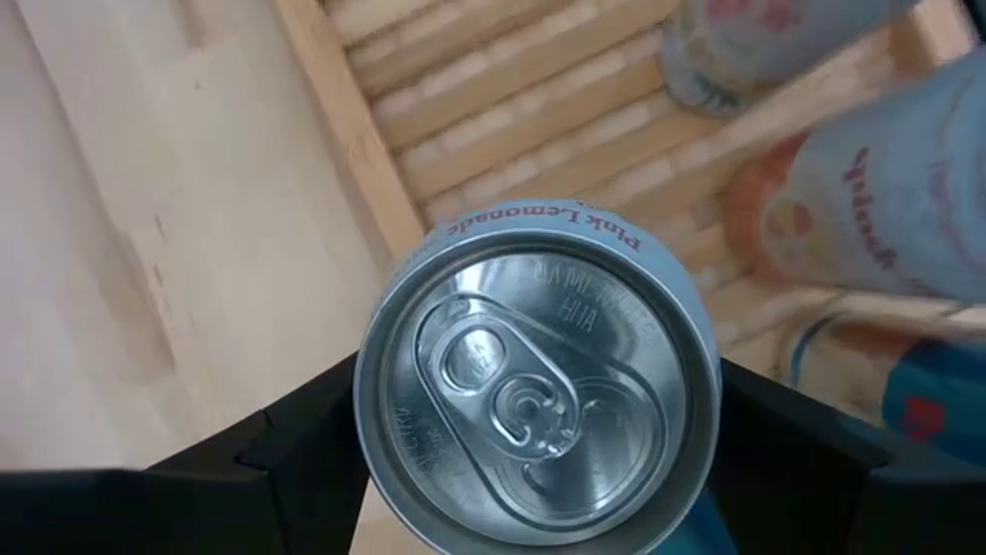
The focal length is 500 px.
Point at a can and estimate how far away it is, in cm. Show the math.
Pixel: (539, 392)
Opposite edges: (356, 376), (718, 376)
Size in pixels = 718 - 356 = 362 px
Real size ≈ 5.7 cm
Distance from the camera = focal length · real size / size in pixels = 500 · 5.7 / 362 = 7.9 cm
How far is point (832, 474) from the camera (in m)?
0.063
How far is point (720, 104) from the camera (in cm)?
20.8
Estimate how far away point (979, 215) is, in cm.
10.9
